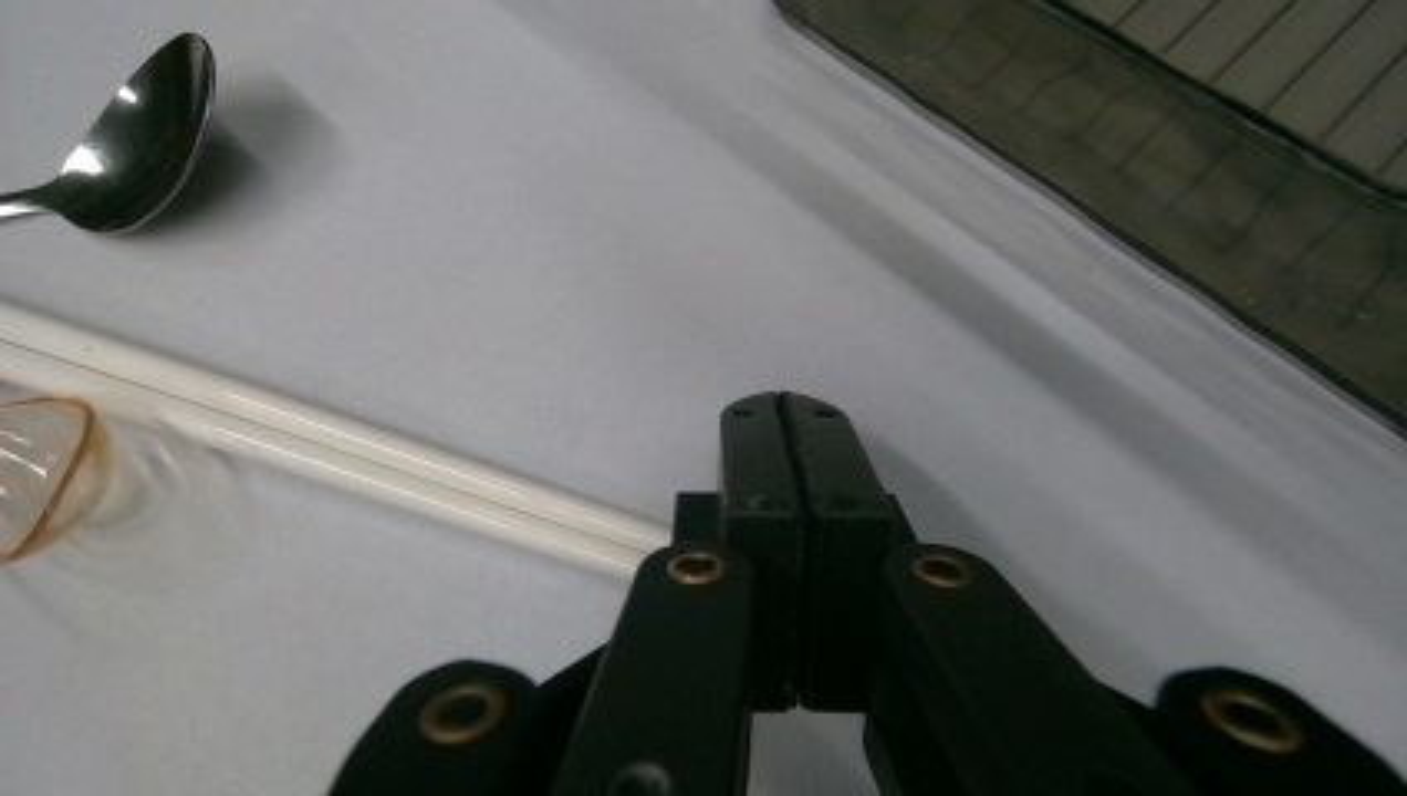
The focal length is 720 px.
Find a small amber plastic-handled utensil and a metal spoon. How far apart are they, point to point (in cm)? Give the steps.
Small amber plastic-handled utensil: pixel (54, 449), depth ≈ 12.6 cm
Metal spoon: pixel (131, 164), depth ≈ 13.3 cm
Difference in the image plane ≈ 5.3 cm
Depth difference = 13.3 − 12.6 = 0.7 cm
Distance = √(difference in the image plane² + depth difference²) = √(5.3² + 0.7²) = 5.3 cm
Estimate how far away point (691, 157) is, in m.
0.138
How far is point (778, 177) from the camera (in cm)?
13.5
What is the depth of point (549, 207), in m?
0.137
